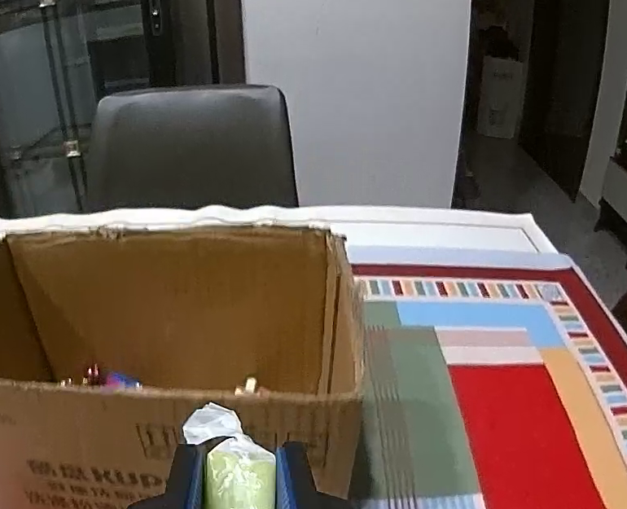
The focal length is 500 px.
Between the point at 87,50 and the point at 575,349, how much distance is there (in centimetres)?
144.7

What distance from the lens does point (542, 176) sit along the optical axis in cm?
288.1

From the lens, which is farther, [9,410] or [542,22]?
[542,22]

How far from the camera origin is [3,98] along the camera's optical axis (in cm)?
136.5

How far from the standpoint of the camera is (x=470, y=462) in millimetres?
336

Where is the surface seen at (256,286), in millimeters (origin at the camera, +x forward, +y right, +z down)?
(329, -37, 21)

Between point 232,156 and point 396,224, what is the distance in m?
0.36

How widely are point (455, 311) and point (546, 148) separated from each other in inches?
115.67

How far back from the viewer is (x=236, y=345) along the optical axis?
353 mm

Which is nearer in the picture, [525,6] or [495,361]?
[495,361]

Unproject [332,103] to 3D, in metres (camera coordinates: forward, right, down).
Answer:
(1.317, 0.059, -0.408)

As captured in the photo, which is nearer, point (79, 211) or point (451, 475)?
point (451, 475)

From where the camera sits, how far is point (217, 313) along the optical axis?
33.9 cm

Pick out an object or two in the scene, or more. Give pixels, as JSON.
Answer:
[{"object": "clear twisted wrapper", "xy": [239, 483]}, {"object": "open brown corrugated cardboard box", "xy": [150, 381]}]

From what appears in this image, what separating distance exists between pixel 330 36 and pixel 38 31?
865 millimetres

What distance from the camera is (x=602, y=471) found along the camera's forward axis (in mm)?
323

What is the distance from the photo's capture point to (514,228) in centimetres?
66.4

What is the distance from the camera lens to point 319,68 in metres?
1.26
